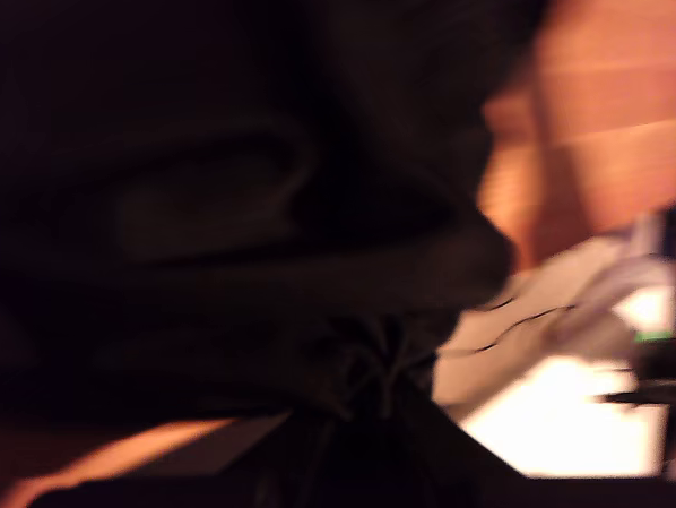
Would the point at (57,402) be more than 7.2 cm from the camera in this shot? Reply YES or NO.
YES.
Which sits closer to the camera, the point at (256,36) or the point at (10,468), in this frame? Answer in a sentence.
It looks like the point at (10,468) is nearer.
Say how far the point at (57,402) is from the point at (312,145). A rough figure will do. Tell me briefly.
Around 12 cm, point to point.
How far is the point at (322,423) from me, looking through this camera? A rough figure will do. Tell me briefly.
About 10 cm from the camera.
